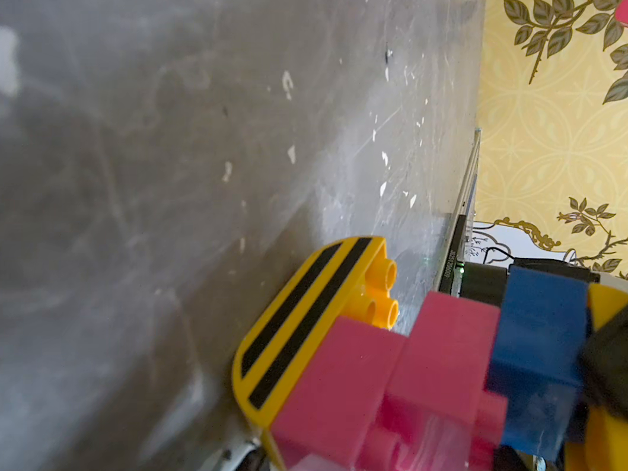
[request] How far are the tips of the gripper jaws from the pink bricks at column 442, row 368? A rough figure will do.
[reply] ~3 cm
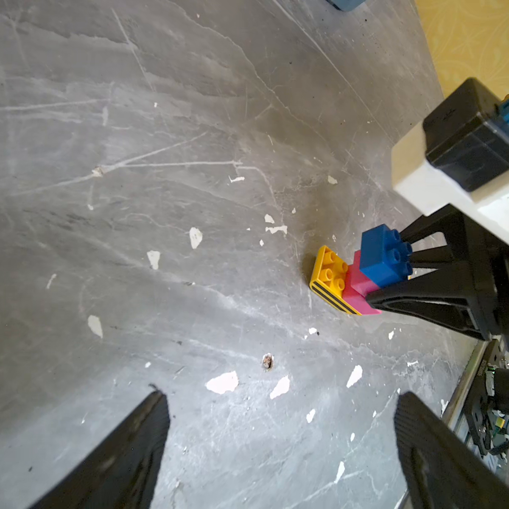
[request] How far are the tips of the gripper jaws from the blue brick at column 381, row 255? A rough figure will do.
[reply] ~13 cm
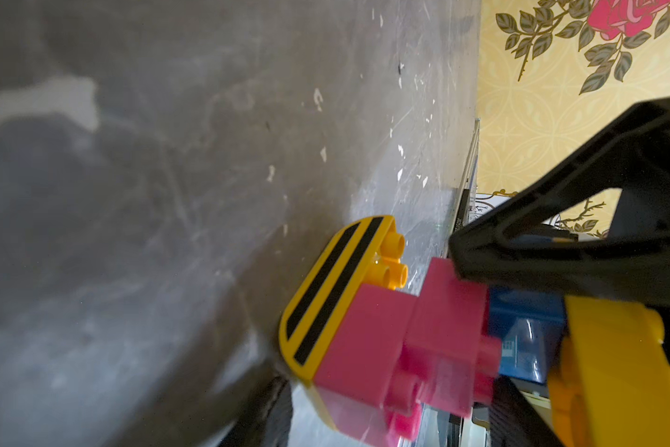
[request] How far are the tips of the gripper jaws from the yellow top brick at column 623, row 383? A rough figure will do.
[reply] ~6 cm
